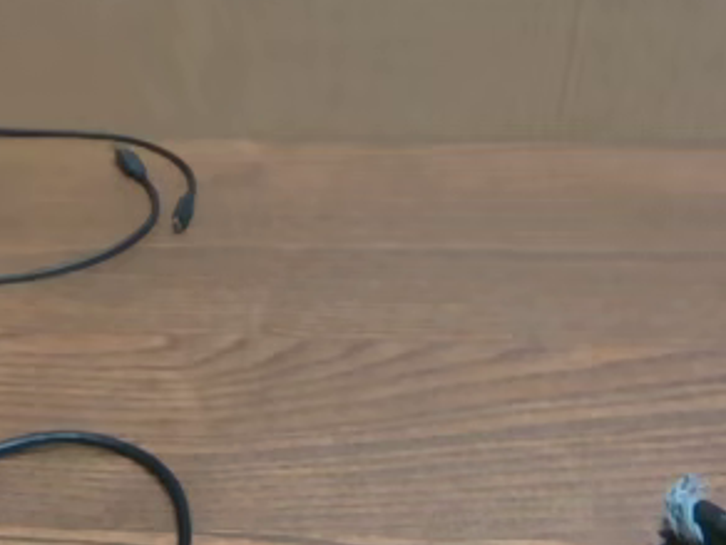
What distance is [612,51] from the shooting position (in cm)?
59.1

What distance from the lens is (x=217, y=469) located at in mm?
328

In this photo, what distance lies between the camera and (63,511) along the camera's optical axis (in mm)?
304

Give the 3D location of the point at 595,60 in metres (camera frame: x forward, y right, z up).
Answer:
(0.595, 0.165, 0.152)

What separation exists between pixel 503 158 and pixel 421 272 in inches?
6.77

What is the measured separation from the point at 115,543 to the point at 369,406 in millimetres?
124

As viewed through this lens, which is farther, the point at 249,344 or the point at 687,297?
the point at 687,297

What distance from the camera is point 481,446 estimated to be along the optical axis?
34.7 cm

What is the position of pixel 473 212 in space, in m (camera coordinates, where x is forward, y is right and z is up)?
(0.523, 0.068, 0.038)

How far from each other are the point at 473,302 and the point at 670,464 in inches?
5.11

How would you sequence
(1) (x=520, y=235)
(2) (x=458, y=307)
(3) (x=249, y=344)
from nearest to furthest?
1. (3) (x=249, y=344)
2. (2) (x=458, y=307)
3. (1) (x=520, y=235)

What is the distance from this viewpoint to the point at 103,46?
0.574m

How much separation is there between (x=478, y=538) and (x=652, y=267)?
0.751 ft

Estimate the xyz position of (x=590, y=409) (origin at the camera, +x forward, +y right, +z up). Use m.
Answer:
(0.371, 0.099, -0.060)

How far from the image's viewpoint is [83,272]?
17.60 inches

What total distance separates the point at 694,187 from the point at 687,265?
107 millimetres

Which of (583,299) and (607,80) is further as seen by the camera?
(607,80)

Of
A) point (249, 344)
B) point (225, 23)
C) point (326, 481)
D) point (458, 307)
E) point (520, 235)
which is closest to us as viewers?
point (326, 481)

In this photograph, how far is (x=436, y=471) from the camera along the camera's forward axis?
333mm

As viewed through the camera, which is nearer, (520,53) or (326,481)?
(326,481)

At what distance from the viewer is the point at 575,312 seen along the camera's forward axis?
0.435 m

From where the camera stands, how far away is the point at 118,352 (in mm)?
389

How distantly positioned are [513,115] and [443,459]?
34.4cm
